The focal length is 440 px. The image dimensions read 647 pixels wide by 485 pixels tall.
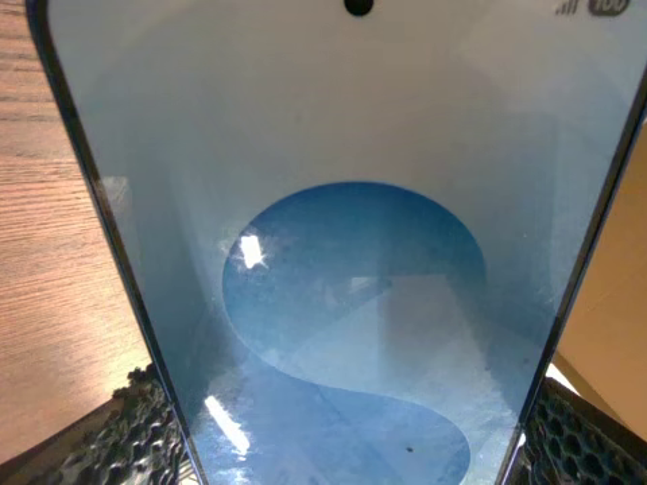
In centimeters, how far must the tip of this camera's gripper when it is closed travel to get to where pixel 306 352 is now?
2.2

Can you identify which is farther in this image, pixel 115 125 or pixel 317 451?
pixel 317 451

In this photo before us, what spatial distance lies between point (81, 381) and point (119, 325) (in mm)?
44

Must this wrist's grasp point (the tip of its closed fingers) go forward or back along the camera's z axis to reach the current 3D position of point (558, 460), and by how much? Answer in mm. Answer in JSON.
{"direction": "back", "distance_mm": 19}

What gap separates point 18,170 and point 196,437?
9.9cm

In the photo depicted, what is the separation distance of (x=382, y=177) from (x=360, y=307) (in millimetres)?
24

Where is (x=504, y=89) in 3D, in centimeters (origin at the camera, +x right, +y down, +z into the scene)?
(2.4, -2.0, 5.5)

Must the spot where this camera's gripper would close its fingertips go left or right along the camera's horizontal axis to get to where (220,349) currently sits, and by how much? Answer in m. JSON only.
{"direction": "left", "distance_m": 0.026}

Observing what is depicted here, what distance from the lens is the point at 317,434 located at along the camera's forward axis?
0.09m

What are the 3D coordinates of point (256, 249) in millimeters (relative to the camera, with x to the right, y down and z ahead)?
(-10, 1, 70)

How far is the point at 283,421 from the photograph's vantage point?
92 mm

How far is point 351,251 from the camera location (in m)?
0.07

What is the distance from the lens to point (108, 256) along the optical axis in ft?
0.61

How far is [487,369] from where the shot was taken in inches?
3.23

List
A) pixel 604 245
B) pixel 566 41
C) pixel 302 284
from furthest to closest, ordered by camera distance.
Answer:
pixel 604 245 > pixel 302 284 > pixel 566 41

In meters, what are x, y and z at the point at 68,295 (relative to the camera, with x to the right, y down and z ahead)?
(-0.104, 0.022, 0.188)

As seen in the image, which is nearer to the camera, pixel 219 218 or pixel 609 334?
pixel 219 218

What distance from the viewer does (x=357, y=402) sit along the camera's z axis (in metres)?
0.09

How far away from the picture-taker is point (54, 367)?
21.7 centimetres

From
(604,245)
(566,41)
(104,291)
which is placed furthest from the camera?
(604,245)

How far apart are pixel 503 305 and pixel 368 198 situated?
0.103ft

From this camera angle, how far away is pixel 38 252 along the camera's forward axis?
164 millimetres

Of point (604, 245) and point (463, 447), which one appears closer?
point (463, 447)

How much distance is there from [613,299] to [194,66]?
0.88 metres

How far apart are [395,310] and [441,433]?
1.45 inches

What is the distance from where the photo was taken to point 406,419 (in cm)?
9.1

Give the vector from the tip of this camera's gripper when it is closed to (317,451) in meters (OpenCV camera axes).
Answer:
(-0.009, 0.013, 0.003)
